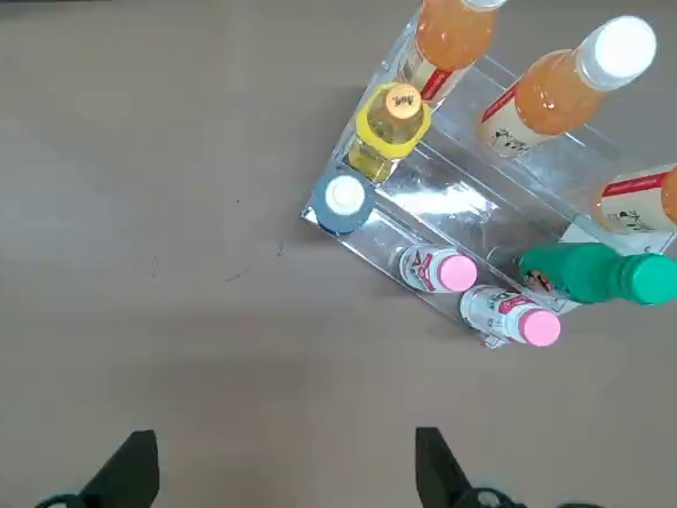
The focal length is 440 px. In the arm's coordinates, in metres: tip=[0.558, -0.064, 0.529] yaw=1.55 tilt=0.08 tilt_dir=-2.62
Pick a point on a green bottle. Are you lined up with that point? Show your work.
Green bottle: at (594, 276)
Going straight down, the gripper lands at: (324, 295)
Offset right in the image ≈ 0.267 m
Offset up in the image ≈ 0.041 m
Image right, in the arm's axes = (cos(yaw), sin(yaw)) = (cos(1.55), sin(1.55)) = (0.021, 1.000)
Image up, in the arm's axes = (-sin(yaw), cos(yaw)) = (-1.000, 0.021)
Move = offset right * image right + offset up * image up = 0.267 * (0.021, 1.000) + 0.041 * (-1.000, 0.021) = (-0.035, 0.268) m
Target = tip + move = (0.558, -0.064) + (-0.035, 0.268) = (0.523, 0.204) m
Length of the move = sqrt((-0.035)^2 + 0.268^2) = 0.270 m
Lined up (within 0.02 m)? 0.270 >= 0.02, so no
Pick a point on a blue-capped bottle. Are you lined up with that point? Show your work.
Blue-capped bottle: at (344, 198)
Going straight down, the gripper lands at: (324, 295)
Offset right in the image ≈ 0.027 m
Offset up in the image ≈ 0.119 m
Image right, in the arm's axes = (cos(yaw), sin(yaw)) = (cos(1.55), sin(1.55)) = (0.021, 1.000)
Image up, in the arm's axes = (-sin(yaw), cos(yaw)) = (-1.000, 0.021)
Move = offset right * image right + offset up * image up = 0.027 * (0.021, 1.000) + 0.119 * (-1.000, 0.021) = (-0.118, 0.029) m
Target = tip + move = (0.558, -0.064) + (-0.118, 0.029) = (0.440, -0.035) m
Length of the move = sqrt((-0.118)^2 + 0.029^2) = 0.122 m
Lined up (within 0.02 m)? 0.122 >= 0.02, so no
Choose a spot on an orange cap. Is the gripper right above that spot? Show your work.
Orange cap: at (404, 100)
Going straight down, the gripper lands at: (324, 295)
Offset right in the image ≈ 0.072 m
Offset up in the image ≈ 0.186 m
Image right, in the arm's axes = (cos(yaw), sin(yaw)) = (cos(1.55), sin(1.55)) = (0.021, 1.000)
Image up, in the arm's axes = (-sin(yaw), cos(yaw)) = (-1.000, 0.021)
Move = offset right * image right + offset up * image up = 0.072 * (0.021, 1.000) + 0.186 * (-1.000, 0.021) = (-0.184, 0.076) m
Target = tip + move = (0.558, -0.064) + (-0.184, 0.076) = (0.374, 0.012) m
Length of the move = sqrt((-0.184)^2 + 0.076^2) = 0.199 m
Lined up (within 0.02 m)? 0.199 >= 0.02, so no
